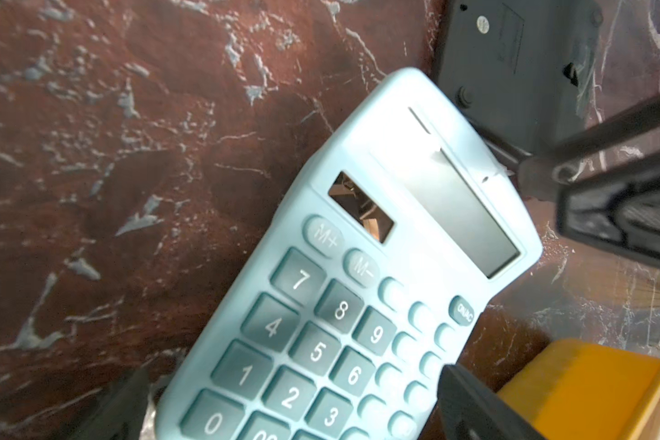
Give the end-effector-frame move to the calculator near x=300, y=393, all three parts. Round it.
Along the gripper's own axes, the calculator near x=300, y=393 is offset from the fingertips by 0 cm to the right, 2 cm down and 1 cm forward.

